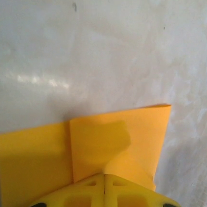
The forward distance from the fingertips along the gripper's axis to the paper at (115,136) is 0.008 m.
